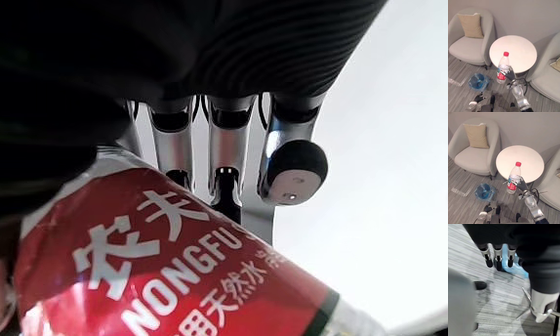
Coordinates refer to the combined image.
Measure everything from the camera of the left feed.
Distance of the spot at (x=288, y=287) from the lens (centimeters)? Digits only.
7.1
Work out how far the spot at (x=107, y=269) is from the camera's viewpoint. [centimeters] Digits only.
6.6
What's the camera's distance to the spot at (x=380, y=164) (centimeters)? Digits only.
31.4
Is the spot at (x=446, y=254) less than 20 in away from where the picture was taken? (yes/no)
Yes
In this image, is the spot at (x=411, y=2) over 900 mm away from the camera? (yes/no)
No
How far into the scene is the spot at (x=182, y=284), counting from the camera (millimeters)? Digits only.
64
